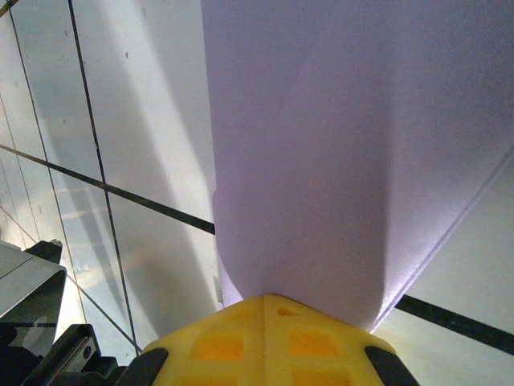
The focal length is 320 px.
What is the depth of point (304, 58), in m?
0.064
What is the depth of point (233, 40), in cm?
7.7
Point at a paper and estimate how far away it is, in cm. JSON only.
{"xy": [353, 145], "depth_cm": 6.3}
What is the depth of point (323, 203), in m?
0.071
